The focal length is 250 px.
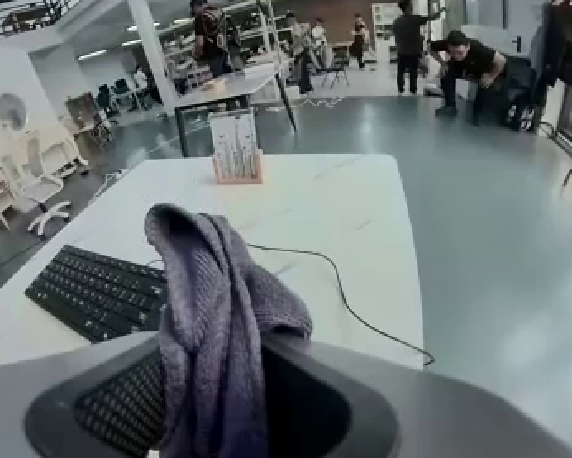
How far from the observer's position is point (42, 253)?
0.38m

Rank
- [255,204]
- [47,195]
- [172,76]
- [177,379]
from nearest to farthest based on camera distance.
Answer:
1. [177,379]
2. [255,204]
3. [47,195]
4. [172,76]

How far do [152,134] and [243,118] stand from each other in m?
3.96

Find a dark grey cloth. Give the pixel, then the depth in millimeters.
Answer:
(209, 344), 86 millimeters

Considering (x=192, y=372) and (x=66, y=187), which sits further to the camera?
(x=66, y=187)

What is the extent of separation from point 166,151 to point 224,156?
2.83 metres

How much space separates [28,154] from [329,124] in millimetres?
3227

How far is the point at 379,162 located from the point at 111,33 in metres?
7.56

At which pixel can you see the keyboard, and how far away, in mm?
(96, 286), 286 mm

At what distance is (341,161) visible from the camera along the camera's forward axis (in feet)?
1.71

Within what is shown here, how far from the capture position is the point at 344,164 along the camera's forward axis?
51.1cm

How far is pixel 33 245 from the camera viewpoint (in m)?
1.55

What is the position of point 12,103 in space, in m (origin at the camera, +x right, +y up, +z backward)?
(-3.698, 1.782, -1.863)

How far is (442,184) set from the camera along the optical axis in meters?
1.70

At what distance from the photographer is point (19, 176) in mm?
2079

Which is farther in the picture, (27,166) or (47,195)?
(27,166)

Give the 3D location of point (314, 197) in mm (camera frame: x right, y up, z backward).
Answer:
(51, 54, -437)

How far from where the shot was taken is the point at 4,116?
1.78 m

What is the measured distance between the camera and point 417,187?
168.4cm
